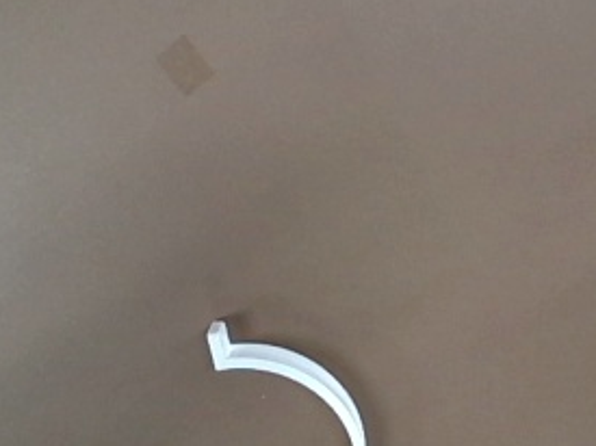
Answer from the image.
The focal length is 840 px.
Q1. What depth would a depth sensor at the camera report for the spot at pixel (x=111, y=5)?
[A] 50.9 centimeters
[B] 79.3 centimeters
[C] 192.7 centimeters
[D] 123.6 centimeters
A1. [A]

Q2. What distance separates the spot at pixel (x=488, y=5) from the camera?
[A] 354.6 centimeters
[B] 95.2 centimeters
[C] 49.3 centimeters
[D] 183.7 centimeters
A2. [C]

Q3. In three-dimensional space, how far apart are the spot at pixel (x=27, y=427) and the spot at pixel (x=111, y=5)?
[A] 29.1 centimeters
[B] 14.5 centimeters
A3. [A]

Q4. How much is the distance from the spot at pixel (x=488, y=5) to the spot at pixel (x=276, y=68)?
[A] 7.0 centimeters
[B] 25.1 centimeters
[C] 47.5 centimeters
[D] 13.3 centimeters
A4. [D]

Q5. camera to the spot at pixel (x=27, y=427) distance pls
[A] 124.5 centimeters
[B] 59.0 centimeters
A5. [B]

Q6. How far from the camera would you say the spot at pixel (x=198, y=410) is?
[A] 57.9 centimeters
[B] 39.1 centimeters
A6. [A]

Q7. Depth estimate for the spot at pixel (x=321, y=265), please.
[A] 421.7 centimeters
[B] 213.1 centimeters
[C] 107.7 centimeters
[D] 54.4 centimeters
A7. [D]

